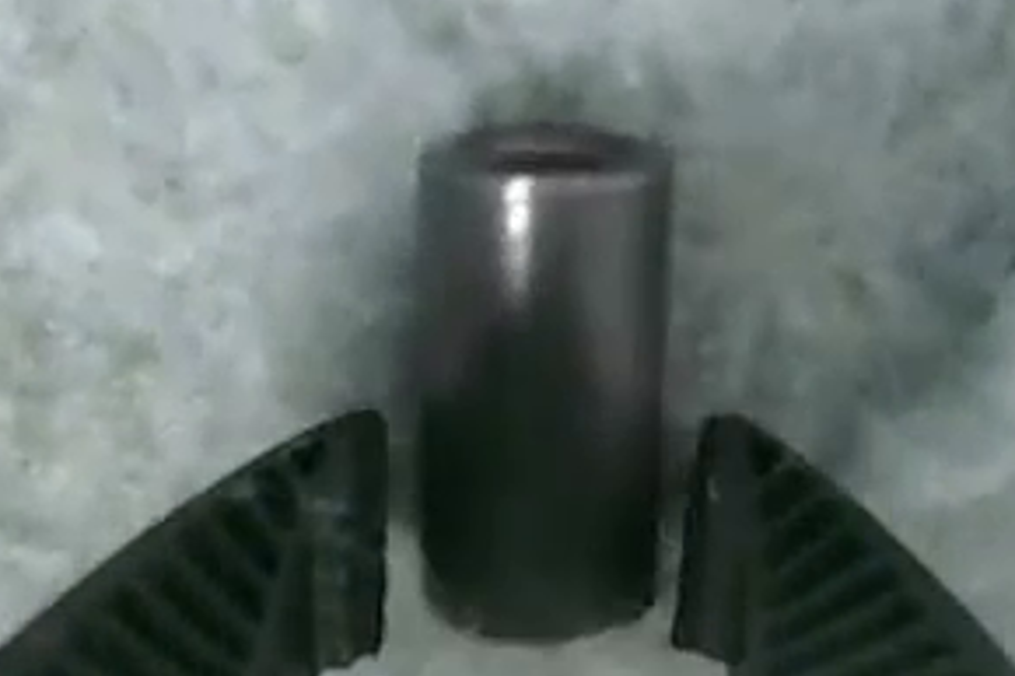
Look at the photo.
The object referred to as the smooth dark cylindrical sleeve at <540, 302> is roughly 4 cm long.
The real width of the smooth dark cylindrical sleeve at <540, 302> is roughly 2 cm.
